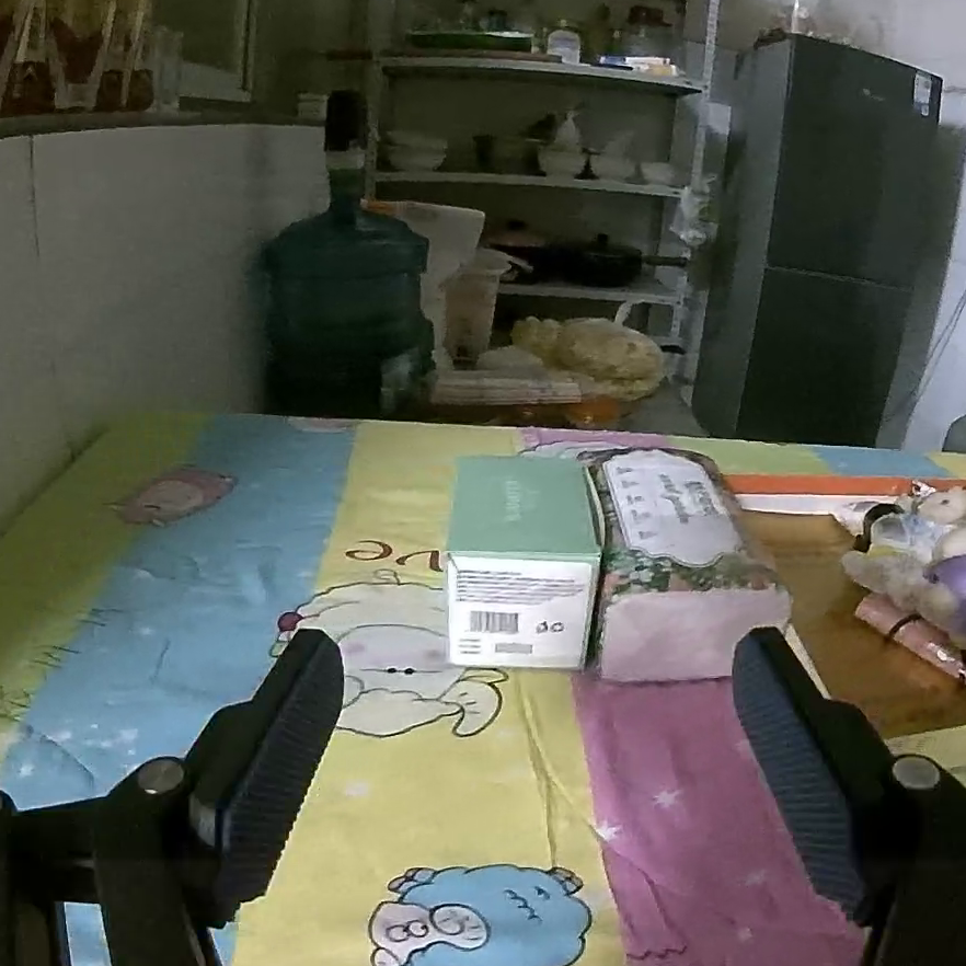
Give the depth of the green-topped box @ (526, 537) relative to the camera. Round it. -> 29 cm.
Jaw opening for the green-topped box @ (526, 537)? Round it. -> 6 cm.
